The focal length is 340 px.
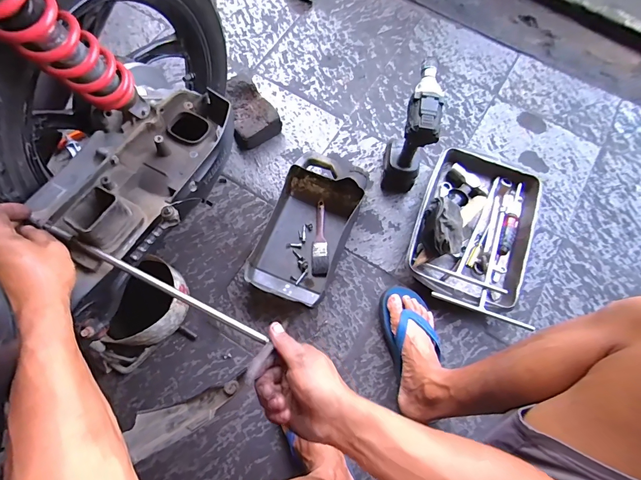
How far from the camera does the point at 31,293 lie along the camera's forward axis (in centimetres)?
32.7

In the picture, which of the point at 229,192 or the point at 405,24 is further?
the point at 405,24

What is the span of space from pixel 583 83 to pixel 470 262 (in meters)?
0.648

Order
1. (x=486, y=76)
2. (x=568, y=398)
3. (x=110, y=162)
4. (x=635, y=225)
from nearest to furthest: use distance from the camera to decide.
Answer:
(x=568, y=398) → (x=110, y=162) → (x=635, y=225) → (x=486, y=76)

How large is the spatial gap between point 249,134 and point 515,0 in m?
1.029

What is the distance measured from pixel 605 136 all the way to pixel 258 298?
97.7 centimetres

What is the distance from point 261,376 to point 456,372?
0.348 m

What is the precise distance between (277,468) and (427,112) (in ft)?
2.333

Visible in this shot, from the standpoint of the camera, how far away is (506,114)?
88.7 cm

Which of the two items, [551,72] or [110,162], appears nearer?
[110,162]

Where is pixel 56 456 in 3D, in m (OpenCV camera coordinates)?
(-0.210, 0.173, 0.268)

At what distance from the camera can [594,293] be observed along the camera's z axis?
0.744 m

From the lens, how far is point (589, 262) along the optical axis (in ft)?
2.503

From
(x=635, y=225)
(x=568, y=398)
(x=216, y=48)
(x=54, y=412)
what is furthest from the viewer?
(x=635, y=225)

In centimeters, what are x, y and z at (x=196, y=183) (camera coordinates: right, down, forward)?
(-18.1, -8.2, 49.1)

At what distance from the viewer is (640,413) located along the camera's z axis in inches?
12.67

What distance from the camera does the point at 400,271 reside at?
0.751 m

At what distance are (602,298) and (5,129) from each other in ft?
3.494

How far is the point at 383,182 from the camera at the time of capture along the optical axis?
785 millimetres

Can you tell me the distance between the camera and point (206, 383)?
676mm

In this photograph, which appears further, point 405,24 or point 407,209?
point 405,24

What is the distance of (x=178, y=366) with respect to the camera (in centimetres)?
68.2

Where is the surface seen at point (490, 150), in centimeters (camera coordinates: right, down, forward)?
(42.6, -22.4, 84.4)
